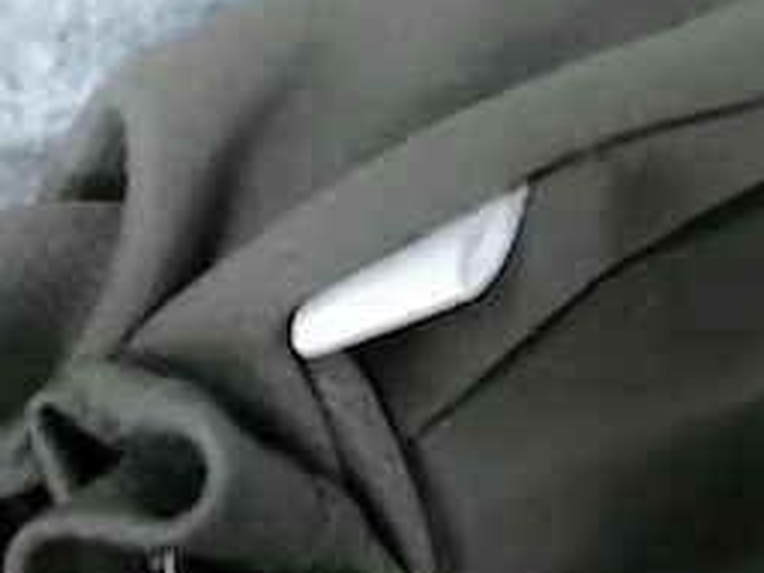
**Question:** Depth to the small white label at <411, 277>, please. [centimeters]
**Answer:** 11.7 cm

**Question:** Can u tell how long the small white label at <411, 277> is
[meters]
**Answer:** 0.022 m

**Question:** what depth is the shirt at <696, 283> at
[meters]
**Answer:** 0.127 m

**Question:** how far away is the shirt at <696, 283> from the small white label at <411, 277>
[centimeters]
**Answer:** 3.0 cm

